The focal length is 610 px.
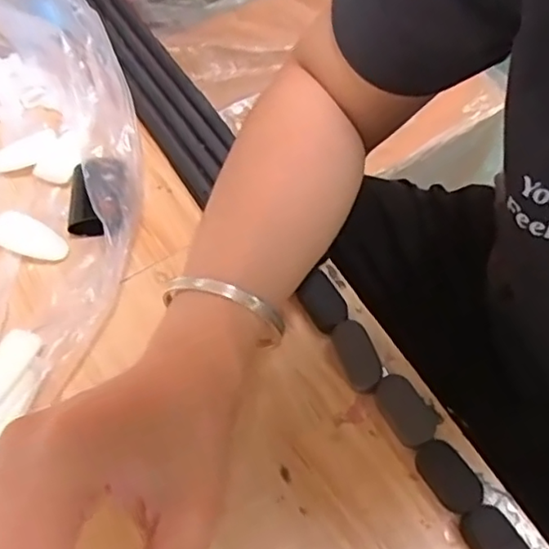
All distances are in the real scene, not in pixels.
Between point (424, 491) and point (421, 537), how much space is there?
0.88 inches

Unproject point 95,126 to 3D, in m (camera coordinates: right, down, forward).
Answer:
(-0.111, -0.092, 0.381)

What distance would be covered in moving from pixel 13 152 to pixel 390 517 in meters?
0.324

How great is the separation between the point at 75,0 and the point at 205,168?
0.136 meters

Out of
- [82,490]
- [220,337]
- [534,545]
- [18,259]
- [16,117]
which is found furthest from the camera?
[16,117]

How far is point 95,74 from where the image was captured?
392 mm

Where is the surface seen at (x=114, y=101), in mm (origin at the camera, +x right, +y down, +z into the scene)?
(-100, -109, 386)

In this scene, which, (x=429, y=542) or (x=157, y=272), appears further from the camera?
(x=157, y=272)

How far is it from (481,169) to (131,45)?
0.566 meters

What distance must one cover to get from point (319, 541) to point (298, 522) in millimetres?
14

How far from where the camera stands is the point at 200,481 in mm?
204

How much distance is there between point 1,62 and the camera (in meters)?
0.440

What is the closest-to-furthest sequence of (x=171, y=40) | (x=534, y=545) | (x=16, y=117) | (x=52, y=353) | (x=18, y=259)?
(x=534, y=545), (x=52, y=353), (x=18, y=259), (x=16, y=117), (x=171, y=40)

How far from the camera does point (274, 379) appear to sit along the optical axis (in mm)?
329

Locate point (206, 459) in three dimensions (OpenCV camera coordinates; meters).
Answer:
(-0.024, 0.064, 0.210)

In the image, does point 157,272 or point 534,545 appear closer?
point 534,545

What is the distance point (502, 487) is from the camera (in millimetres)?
303

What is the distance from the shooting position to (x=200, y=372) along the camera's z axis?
22.9 centimetres

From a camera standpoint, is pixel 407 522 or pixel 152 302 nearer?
pixel 407 522

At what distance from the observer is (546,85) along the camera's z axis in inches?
9.59

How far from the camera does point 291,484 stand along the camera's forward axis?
12.17 inches

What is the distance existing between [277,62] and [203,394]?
2.255ft

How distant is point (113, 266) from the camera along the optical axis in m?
0.350
